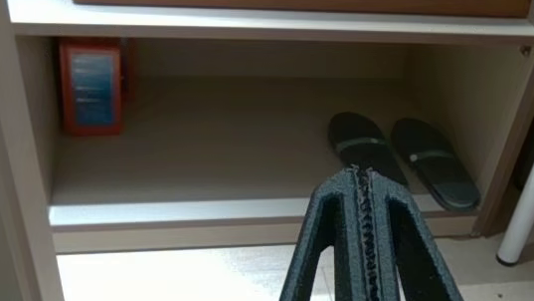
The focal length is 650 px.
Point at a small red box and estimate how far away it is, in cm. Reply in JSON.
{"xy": [92, 83], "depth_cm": 120.6}
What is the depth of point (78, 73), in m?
1.185
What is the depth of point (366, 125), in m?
1.327
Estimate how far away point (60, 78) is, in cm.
121.8
